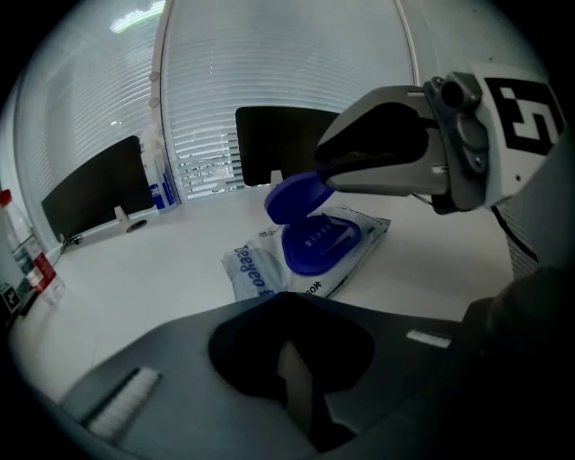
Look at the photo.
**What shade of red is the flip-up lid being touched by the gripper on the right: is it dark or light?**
Blue

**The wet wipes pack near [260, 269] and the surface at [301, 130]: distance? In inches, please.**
16.3 inches.

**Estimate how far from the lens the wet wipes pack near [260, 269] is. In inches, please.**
5.5 inches.

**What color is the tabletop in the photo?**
White

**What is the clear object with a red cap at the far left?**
A plastic bottle

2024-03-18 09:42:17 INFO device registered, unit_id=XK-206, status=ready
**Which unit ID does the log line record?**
XK-206

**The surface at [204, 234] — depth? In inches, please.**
8.5 inches.

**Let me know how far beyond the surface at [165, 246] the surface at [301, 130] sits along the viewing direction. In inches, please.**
6.8 inches.

